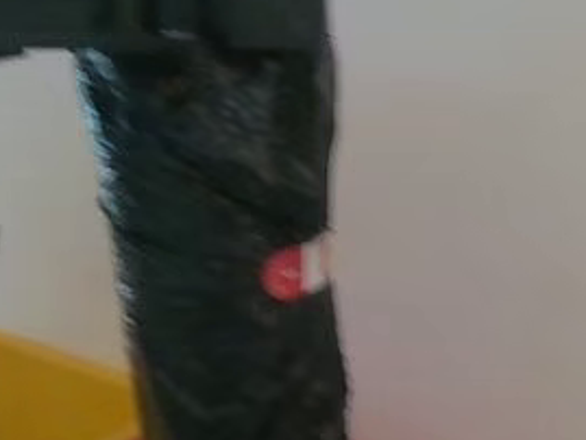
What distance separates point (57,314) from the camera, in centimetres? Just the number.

61.5

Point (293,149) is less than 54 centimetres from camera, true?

Yes

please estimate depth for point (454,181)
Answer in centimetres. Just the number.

47.5

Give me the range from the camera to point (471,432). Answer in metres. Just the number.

0.499

